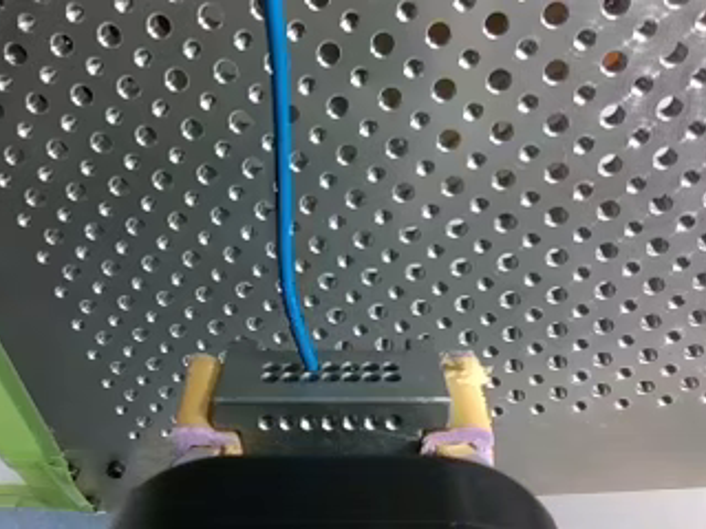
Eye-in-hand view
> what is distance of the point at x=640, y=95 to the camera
Depth: 25.0 centimeters.
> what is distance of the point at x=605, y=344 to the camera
Depth: 31.3 centimeters.
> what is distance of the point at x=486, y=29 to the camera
Depth: 24.0 centimeters.
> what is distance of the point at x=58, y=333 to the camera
Depth: 33.1 centimeters.
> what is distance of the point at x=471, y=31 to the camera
Depth: 24.0 centimeters.
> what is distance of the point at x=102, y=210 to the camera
Depth: 29.1 centimeters.
